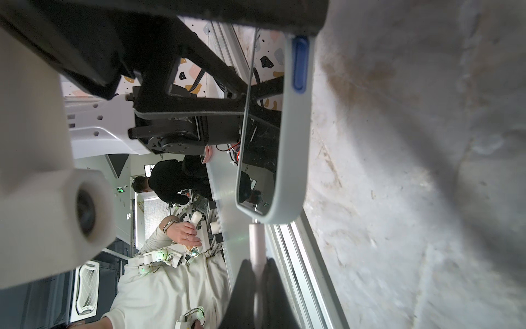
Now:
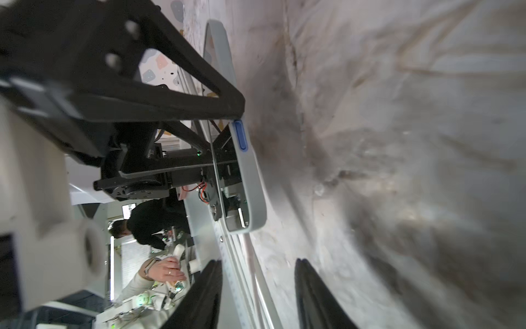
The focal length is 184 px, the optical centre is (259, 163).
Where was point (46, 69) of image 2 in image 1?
out of view
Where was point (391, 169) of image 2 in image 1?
out of view
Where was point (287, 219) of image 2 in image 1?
[386, 187]
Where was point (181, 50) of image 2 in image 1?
moved
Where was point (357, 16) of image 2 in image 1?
out of view
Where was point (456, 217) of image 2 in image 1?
out of view
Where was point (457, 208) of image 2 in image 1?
out of view
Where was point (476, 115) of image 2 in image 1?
out of view
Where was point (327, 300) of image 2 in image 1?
on the gripper
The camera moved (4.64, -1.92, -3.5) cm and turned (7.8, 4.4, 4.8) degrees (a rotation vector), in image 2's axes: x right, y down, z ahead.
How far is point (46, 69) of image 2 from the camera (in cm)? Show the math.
Match in image 1: out of view, so can't triangulate
Depth by eye ≈ 6.3 cm
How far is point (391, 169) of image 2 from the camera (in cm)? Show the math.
Match in image 1: out of view, so can't triangulate
Depth by eye ≈ 7.8 cm
